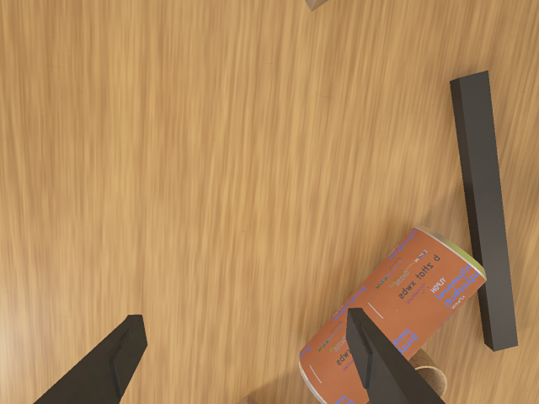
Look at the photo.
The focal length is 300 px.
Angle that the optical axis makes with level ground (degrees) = 79
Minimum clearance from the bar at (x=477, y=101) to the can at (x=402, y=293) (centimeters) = 2.0
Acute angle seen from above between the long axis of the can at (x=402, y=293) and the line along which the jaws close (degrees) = 49
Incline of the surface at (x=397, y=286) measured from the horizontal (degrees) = 54
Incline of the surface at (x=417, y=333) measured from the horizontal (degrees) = 7
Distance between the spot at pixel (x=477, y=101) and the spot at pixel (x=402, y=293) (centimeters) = 13.9
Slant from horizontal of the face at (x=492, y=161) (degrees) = 0
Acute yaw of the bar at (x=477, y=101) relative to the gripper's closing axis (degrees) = 77
